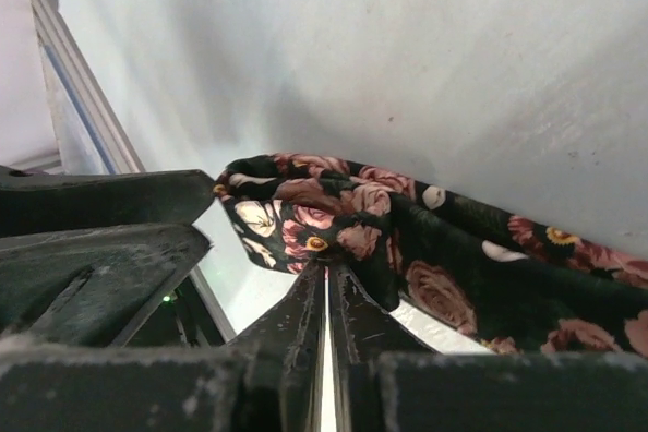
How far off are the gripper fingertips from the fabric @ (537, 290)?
The fabric @ (537, 290) is 0.068 m away.
